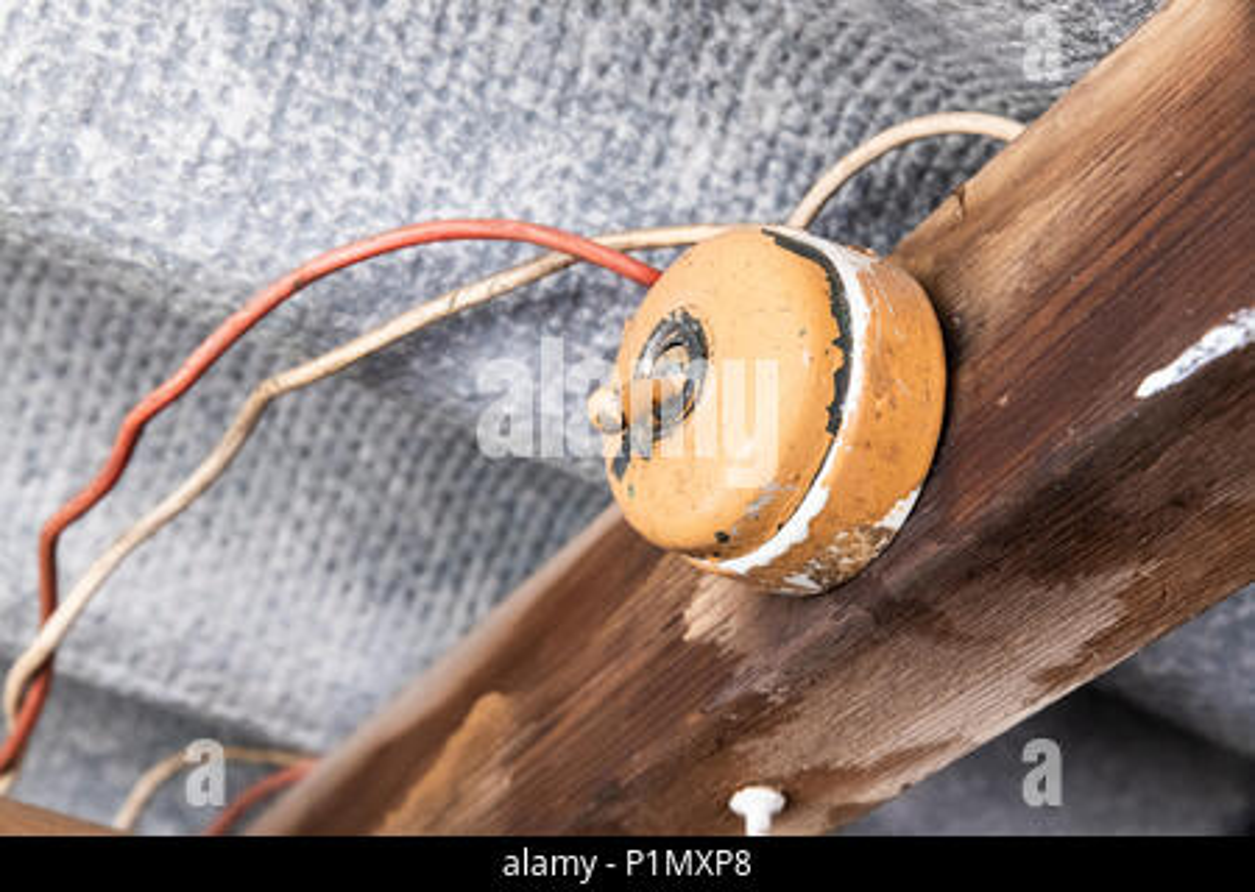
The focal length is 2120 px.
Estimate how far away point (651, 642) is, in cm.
41.4
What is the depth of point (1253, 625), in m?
0.482
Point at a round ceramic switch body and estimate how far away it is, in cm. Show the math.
Location: (773, 408)
Opposite edges: (709, 570), (840, 246)
Size in the image = √((840 − 709)² + (570 − 246)²) = 349 px
Real size ≈ 5.8 cm
Depth = focal length × real size / size in the image = 2120 × 5.8 / 349 = 35.2 cm
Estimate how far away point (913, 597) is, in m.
0.367
